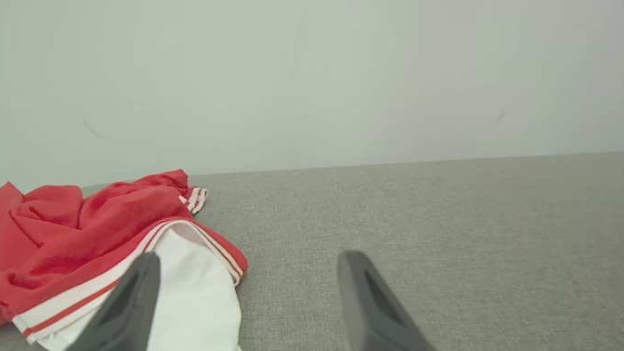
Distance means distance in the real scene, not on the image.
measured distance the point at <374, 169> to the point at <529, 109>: 12.2 inches
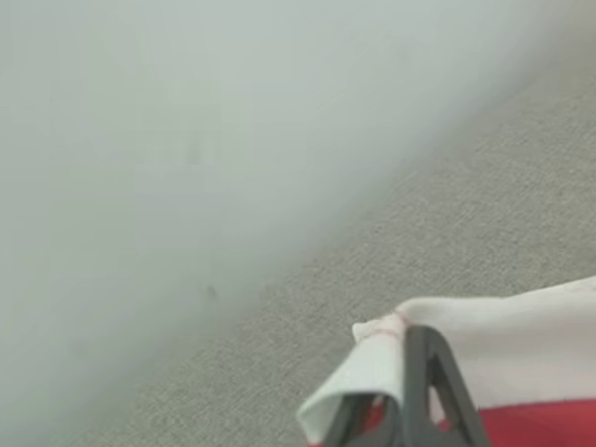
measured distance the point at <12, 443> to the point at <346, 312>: 9.8 inches
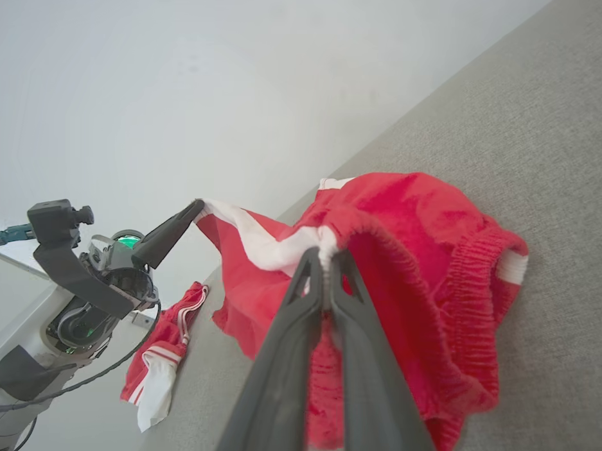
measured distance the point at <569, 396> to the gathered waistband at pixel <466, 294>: 2.2 inches
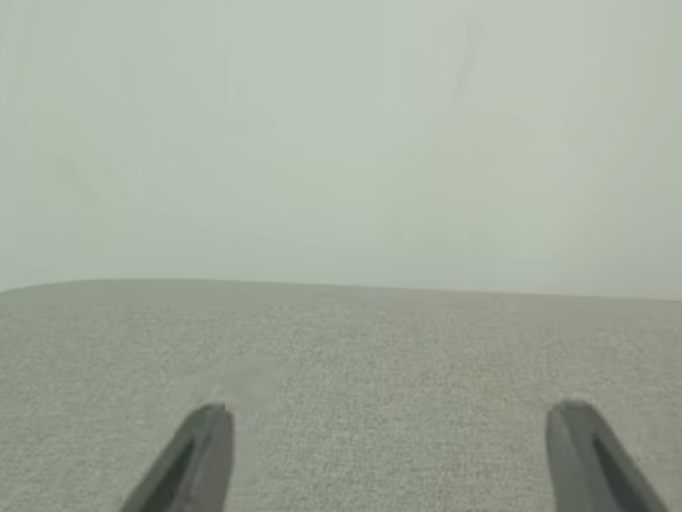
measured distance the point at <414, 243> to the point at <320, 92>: 5.5 inches
